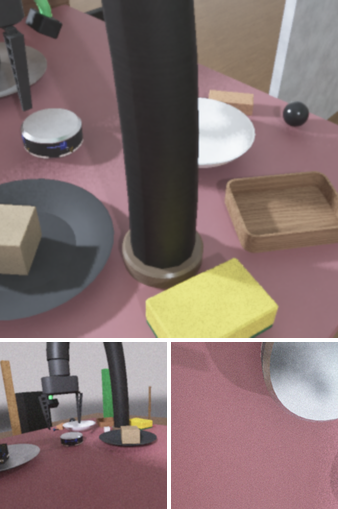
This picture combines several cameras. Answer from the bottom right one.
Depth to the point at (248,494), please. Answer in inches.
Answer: 8.8 inches
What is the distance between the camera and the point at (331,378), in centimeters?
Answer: 11.1 centimeters
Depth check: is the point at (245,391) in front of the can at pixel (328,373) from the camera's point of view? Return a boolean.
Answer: false
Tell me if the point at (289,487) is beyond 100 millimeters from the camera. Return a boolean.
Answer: true
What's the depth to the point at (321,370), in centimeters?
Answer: 10.8 centimeters
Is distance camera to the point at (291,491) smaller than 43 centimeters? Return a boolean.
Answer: true
